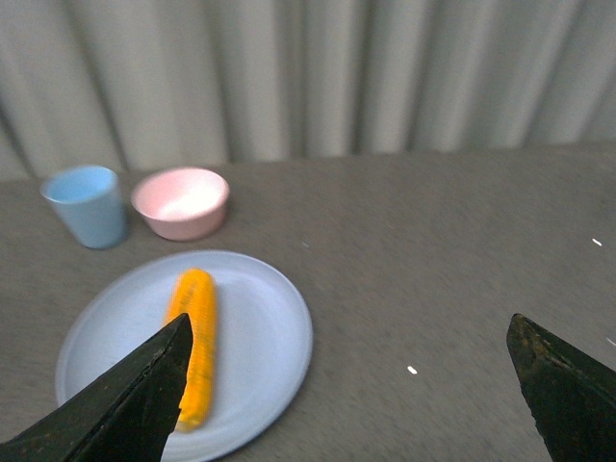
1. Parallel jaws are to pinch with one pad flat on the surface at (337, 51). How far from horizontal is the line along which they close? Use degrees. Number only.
2
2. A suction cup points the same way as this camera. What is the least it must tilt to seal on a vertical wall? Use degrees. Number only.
39
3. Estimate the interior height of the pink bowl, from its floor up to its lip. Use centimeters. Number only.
4.3
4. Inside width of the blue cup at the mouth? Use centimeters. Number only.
7.2
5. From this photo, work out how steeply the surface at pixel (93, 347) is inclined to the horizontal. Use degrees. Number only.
35
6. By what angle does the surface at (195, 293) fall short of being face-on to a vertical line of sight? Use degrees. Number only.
15
